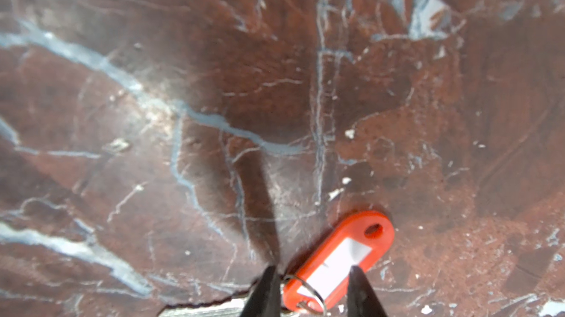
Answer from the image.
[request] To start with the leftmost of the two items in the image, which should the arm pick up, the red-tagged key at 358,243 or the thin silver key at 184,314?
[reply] the thin silver key
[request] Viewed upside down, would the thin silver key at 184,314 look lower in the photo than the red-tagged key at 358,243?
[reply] no
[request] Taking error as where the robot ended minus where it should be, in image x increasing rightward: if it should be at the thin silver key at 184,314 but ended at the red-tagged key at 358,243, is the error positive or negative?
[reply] positive
